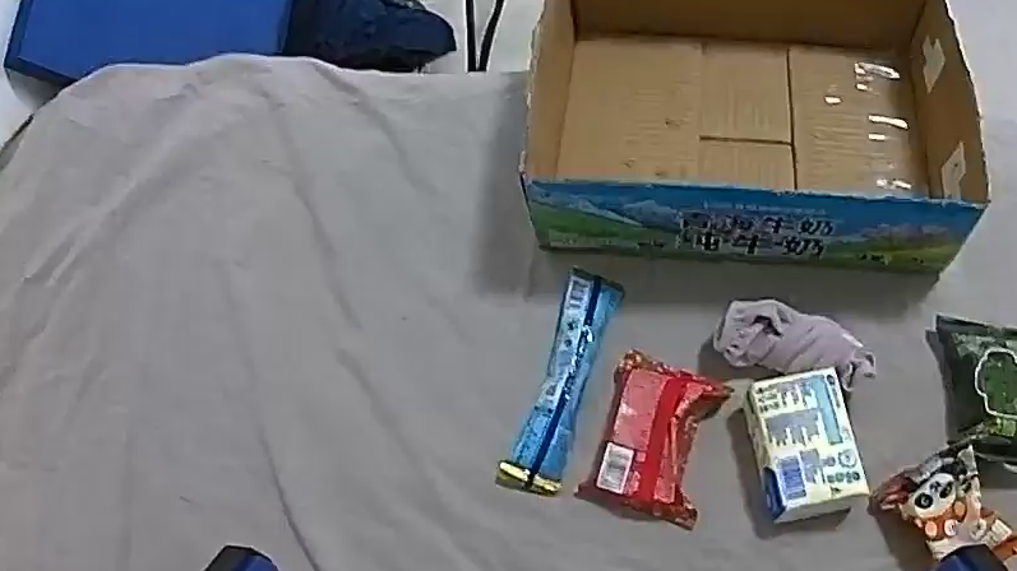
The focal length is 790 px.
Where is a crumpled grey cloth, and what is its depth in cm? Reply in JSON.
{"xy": [789, 330], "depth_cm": 48.3}
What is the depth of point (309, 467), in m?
0.500
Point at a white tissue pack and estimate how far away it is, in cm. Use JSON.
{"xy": [805, 441], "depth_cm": 43.8}
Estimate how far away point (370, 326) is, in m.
0.557
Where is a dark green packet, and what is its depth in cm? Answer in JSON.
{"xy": [985, 389], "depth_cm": 44.9}
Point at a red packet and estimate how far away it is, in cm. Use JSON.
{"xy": [646, 436], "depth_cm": 46.4}
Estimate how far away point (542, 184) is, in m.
0.492
